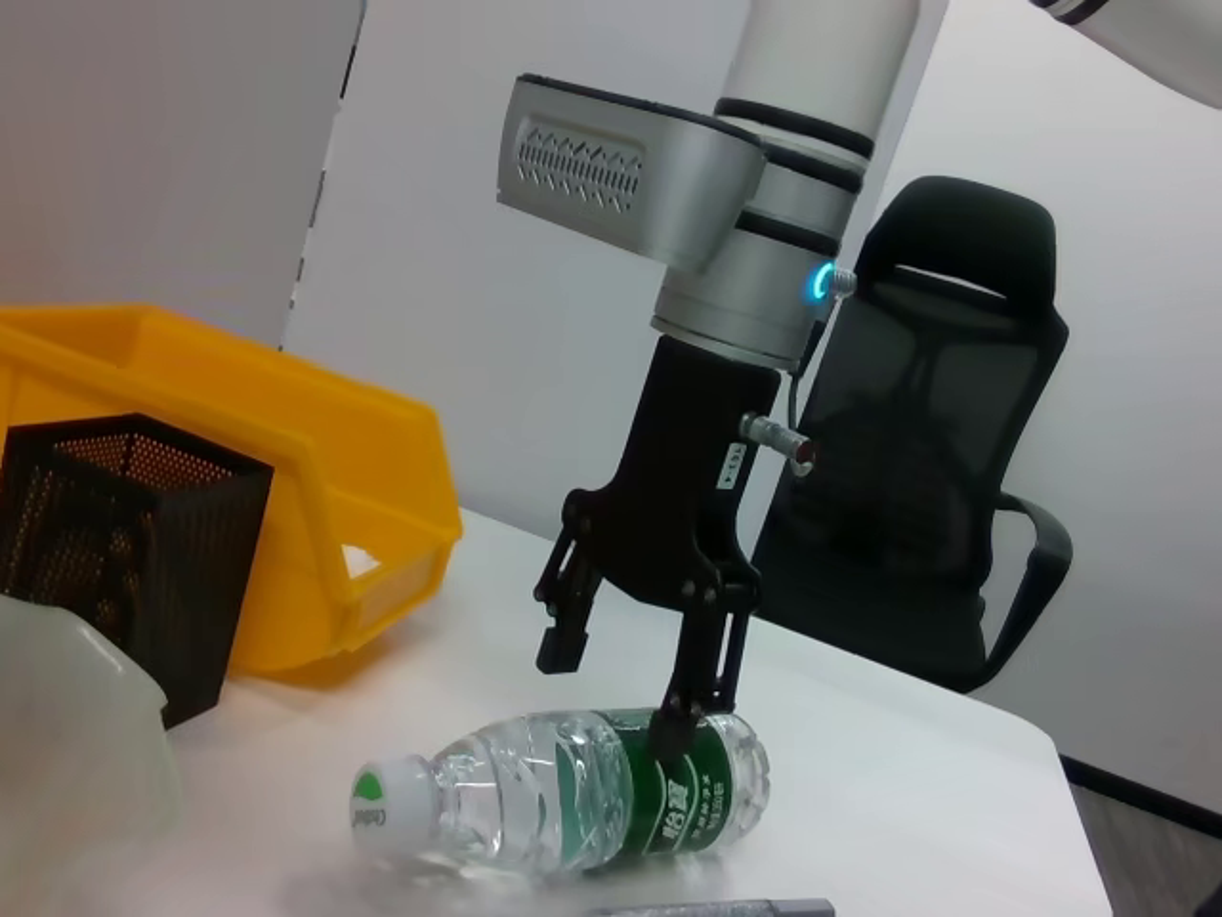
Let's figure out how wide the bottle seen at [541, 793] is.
Approximately 5.6 centimetres.
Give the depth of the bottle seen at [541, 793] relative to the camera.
Approximately 41.9 centimetres.
